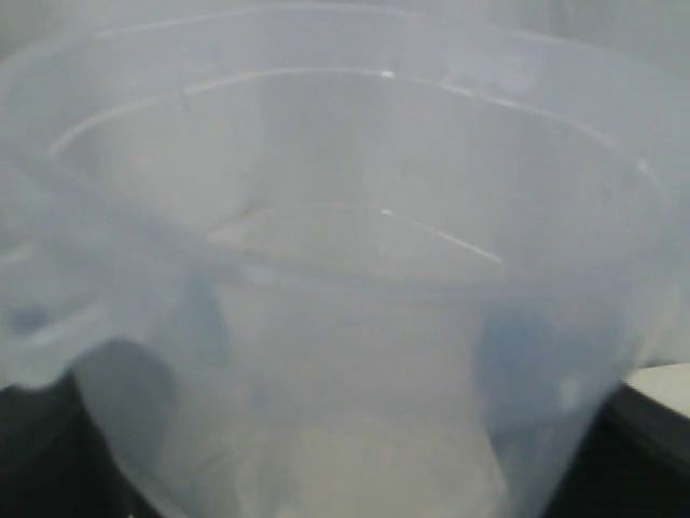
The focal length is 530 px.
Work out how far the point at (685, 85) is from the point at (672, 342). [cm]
My estimate is 22 cm.
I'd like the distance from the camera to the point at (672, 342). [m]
Approximately 0.44 m.
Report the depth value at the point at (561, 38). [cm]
Close to 32 cm.
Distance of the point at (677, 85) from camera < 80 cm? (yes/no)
Yes.
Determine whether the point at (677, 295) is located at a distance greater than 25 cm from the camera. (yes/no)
Yes.
